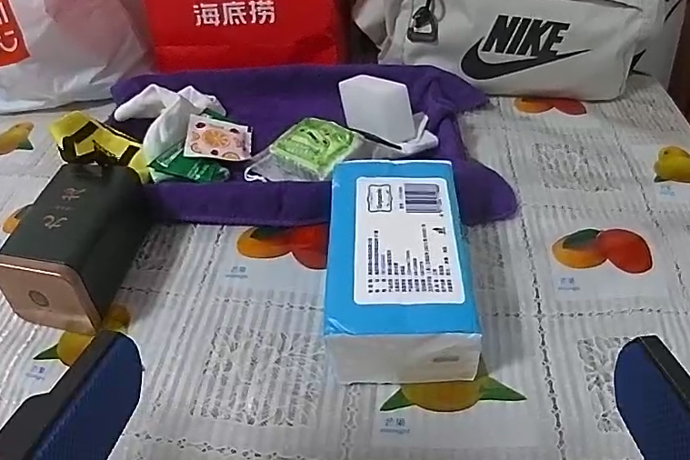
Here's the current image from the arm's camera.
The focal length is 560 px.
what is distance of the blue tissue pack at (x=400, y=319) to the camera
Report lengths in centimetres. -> 30.6 centimetres
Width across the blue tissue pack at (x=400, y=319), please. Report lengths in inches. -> 3.4 inches
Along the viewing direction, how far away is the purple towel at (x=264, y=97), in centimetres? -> 60.1 centimetres
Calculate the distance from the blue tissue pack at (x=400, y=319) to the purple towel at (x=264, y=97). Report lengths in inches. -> 14.4 inches
